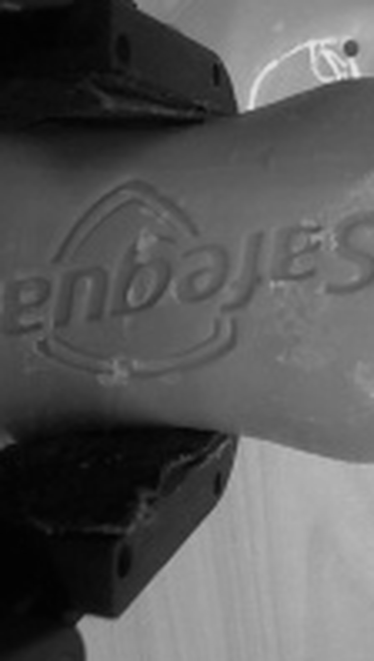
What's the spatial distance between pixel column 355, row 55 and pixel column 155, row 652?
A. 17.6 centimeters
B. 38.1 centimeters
A.

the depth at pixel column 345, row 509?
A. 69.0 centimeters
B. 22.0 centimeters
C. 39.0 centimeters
B.

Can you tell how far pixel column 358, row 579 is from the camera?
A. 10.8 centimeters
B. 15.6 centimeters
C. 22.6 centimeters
C.

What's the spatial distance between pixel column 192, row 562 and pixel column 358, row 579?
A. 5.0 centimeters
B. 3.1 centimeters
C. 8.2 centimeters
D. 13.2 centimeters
A.

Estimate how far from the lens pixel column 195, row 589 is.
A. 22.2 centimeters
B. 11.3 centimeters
A.

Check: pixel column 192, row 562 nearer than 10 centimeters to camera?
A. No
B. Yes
A.

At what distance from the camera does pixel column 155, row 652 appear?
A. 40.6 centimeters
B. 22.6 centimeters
B.

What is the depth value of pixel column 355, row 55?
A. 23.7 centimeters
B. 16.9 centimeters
B.

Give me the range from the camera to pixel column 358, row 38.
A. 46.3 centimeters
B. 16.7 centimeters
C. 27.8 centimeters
B.

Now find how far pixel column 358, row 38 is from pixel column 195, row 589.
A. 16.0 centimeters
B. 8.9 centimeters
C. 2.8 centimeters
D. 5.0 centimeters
A.

